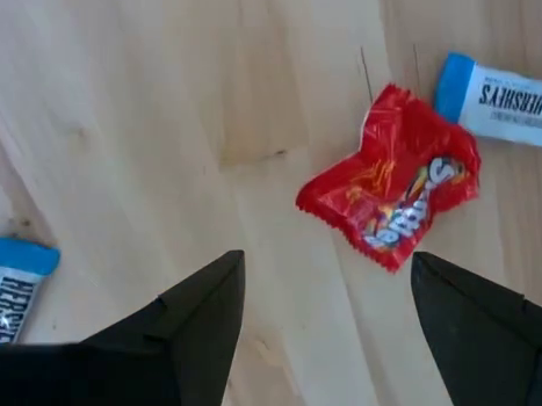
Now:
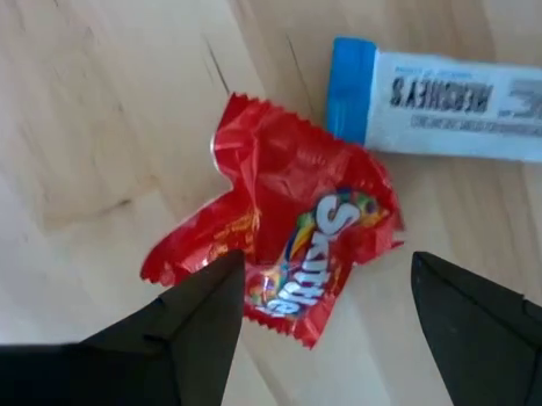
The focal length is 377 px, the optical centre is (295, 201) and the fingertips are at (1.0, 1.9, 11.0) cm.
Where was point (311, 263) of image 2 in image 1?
[419, 202]
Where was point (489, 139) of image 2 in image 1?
[540, 133]
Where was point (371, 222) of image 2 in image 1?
[458, 180]
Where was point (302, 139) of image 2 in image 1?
[427, 118]
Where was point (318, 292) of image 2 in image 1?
[416, 226]
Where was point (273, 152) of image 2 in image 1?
[407, 124]
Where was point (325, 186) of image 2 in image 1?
[437, 151]
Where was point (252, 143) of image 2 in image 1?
[394, 117]
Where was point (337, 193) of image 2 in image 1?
[443, 156]
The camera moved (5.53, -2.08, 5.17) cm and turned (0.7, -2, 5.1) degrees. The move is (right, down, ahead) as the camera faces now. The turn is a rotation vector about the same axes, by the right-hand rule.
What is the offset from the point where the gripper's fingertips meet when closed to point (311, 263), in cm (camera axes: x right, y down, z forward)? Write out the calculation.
Same point in image 1: (419, 202)
Lens distortion: small
Corrected for the turn = (419, 202) rotated by (-0.7, 2, -5.1) degrees = (434, 195)
Shift in x = 434 - 311 = 123 px
Pixels from centre = 434 - 295 = 139 px
Depth = (focal length × move right - pixels from centre × move ahead) / shift = (377 × 5.53 - 139 × 5.17) / 123 = (2084.81 - 718.63) / 123 = 1366.18 / 123 = 11.1 cm
Right of the camera = (x - centre x) × depth / focal length = (311 - 295) × 11.1 / 377 = 0.5 cm
Down from the camera = (y - centre y) × depth / focal length = (263 - 201) × 11.1 / 377 = 1.8 cm
Offset = (right, down, depth) - fingertips = (0.5, 1.8, 11.1) - (1.0, 1.9, 11.0) = (-0.5, -0.1, 0.1) cm
Between the fingers? yes
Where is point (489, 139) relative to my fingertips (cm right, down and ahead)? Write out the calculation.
Same point in image 1: (540, 133)
Lens distortion: small
Corrected for the turn = (540, 133) rotated by (-0.7, 2, -5.1) degrees = (551, 114)
Shift in x = 551 - 489 = 62 px
Pixels from centre = 551 - 295 = 256 px
Depth = (focal length × move right - pixels from centre × move ahead) / shift = (377 × 5.53 - 256 × 5.17) / 62 = (2084.81 - 1323.52) / 62 = 761.29 / 62 = 12.3 cm
Right of the camera = (x - centre x) × depth / focal length = (489 - 295) × 12.3 / 377 = 6.3 cm
Down from the camera = (y - centre y) × depth / focal length = (139 - 201) × 12.3 / 377 = -2.0 cm
Offset = (right, down, depth) - fingertips = (6.3, -2.0, 12.3) - (1.0, 1.9, 11.0) = (5.3, -3.9, 1.3) cm
Between the fingers? no
